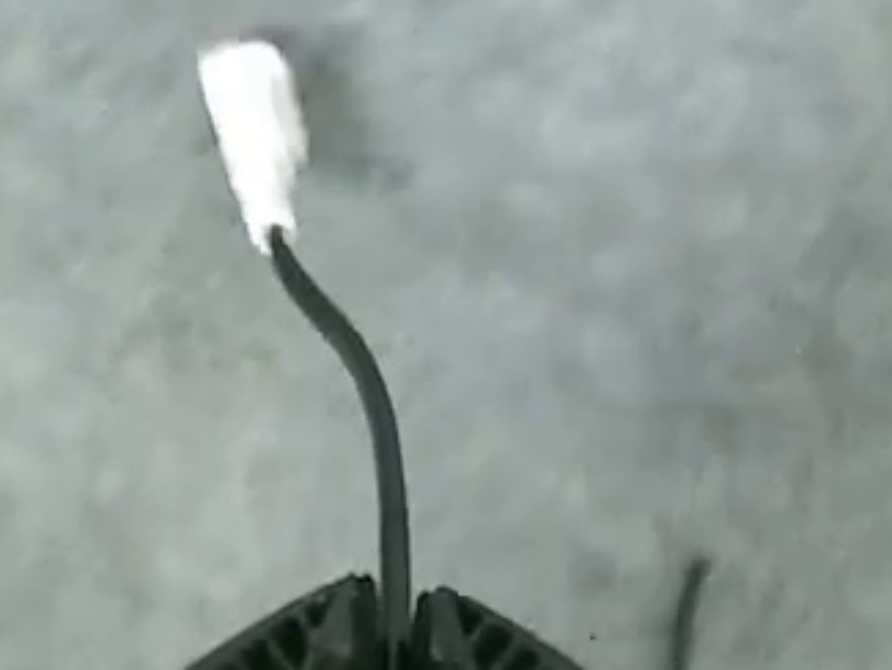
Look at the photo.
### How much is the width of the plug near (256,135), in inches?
0.7 in

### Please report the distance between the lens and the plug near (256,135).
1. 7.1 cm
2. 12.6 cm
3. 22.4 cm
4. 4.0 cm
3

